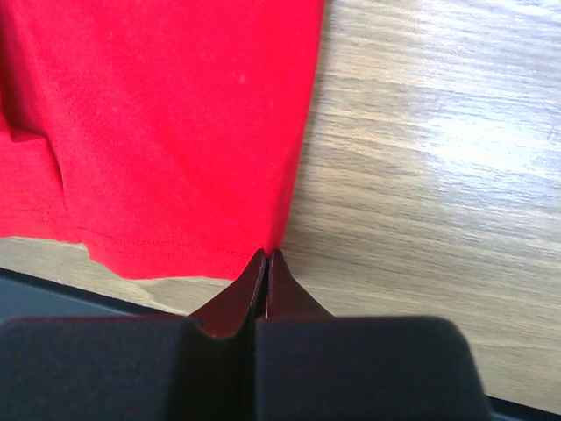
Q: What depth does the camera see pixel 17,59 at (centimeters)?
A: 14.5 centimeters
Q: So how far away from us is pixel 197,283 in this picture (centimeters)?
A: 18.7 centimeters
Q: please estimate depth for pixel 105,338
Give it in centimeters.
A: 3.3 centimeters
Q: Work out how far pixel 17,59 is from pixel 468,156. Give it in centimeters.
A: 18.7 centimeters
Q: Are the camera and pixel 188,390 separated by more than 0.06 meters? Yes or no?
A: no
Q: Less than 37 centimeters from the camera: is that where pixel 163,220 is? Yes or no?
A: yes
